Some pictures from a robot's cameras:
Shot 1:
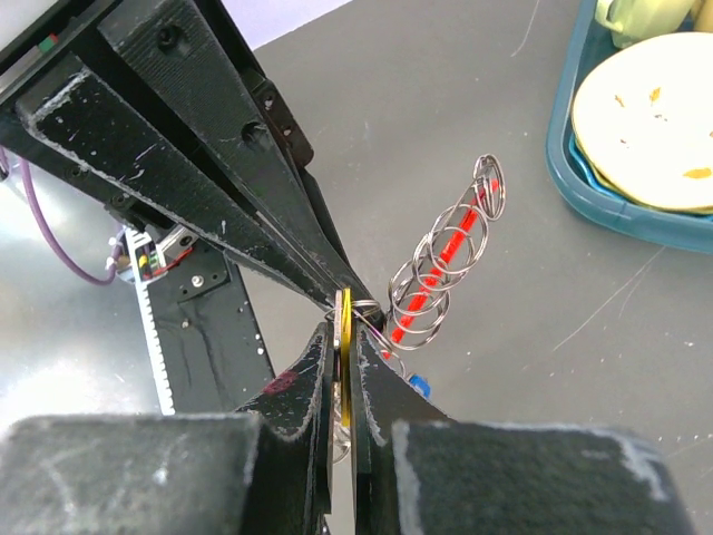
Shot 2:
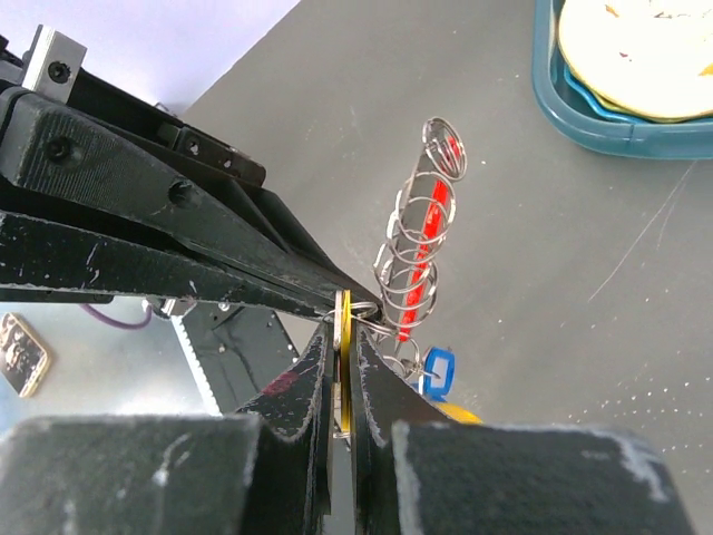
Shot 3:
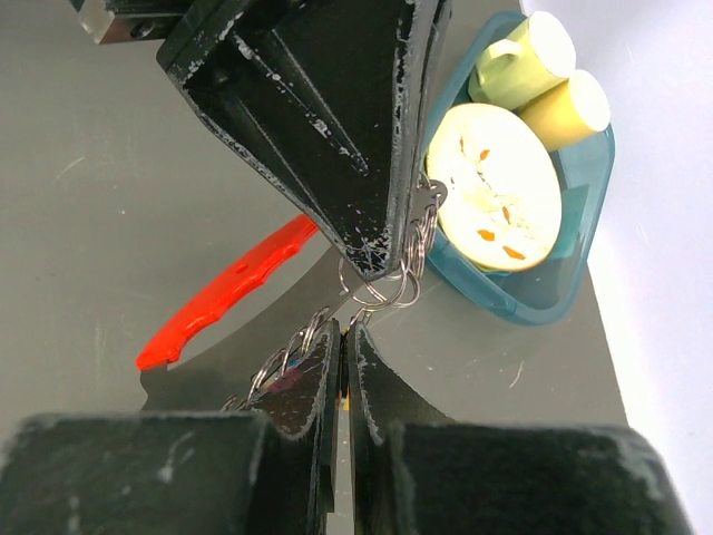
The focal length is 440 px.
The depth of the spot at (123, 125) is 0.365m.
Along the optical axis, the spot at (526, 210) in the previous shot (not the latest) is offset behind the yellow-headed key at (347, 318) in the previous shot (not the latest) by 0.298m.
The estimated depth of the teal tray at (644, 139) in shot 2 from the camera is 0.327m.
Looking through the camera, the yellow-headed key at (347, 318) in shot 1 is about 0.131m away.
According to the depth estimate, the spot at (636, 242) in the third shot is 0.614m from the camera.
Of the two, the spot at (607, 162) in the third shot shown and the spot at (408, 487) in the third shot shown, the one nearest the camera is the spot at (408, 487) in the third shot shown.
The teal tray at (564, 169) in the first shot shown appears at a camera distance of 0.396m.
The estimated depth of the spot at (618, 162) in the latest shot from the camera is 0.622m.
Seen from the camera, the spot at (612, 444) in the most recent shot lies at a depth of 0.033m.
